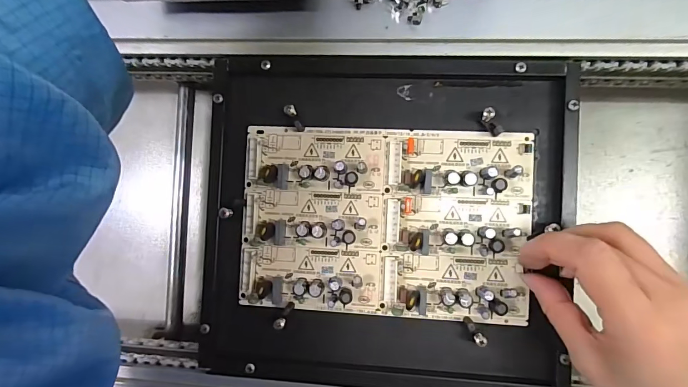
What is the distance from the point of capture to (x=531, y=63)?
257 millimetres

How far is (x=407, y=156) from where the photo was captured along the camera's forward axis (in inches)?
10.80

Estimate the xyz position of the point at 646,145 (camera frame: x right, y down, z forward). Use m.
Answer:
(0.288, -0.045, 0.356)

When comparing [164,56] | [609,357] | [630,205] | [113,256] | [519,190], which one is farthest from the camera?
[113,256]

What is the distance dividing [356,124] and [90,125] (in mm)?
169

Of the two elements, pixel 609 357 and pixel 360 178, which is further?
pixel 360 178

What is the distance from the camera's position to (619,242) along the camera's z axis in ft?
0.687

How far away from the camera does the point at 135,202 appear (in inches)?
15.93

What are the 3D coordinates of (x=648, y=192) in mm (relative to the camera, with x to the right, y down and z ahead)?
(290, -1, 355)

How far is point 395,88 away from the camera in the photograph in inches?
10.86

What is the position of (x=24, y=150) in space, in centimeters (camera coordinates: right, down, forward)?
(-12.7, -1.7, 14.9)

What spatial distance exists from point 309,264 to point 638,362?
197mm

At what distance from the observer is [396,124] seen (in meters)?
0.276

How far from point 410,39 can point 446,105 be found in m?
0.054

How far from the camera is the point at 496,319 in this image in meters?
0.266

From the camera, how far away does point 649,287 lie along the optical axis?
0.183 meters

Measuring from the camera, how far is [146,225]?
41.6 centimetres

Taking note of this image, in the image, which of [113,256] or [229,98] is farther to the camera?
[113,256]

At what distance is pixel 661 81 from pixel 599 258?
199mm

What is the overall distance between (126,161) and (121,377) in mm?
212

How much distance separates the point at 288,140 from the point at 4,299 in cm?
18.3

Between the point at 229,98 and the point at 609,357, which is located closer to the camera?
the point at 609,357

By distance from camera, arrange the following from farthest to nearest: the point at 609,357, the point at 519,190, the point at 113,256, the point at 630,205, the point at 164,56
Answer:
the point at 113,256 → the point at 630,205 → the point at 164,56 → the point at 519,190 → the point at 609,357
